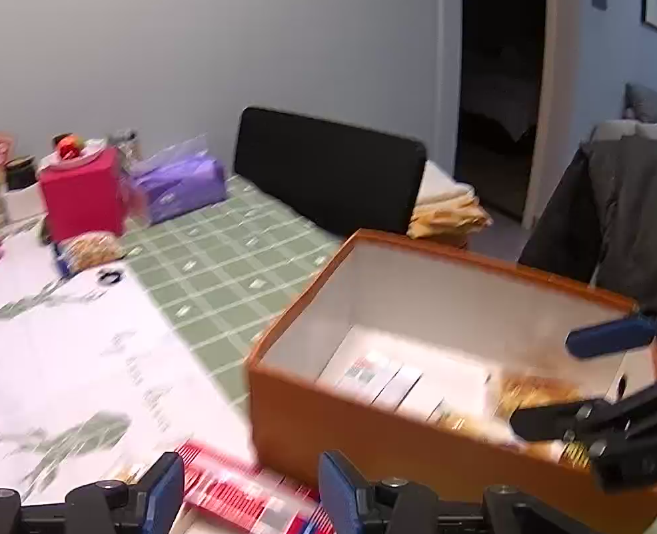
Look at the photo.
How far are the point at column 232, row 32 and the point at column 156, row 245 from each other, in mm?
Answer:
Approx. 583 millimeters
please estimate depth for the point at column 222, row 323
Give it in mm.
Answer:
Approx. 538 millimeters
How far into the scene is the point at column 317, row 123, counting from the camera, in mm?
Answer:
Approx. 853 millimeters
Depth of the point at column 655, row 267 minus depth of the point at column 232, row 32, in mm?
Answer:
Approx. -381 millimeters
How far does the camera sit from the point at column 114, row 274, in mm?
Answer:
Approx. 622 millimeters
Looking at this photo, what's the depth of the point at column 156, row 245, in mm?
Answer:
Approx. 700 millimeters
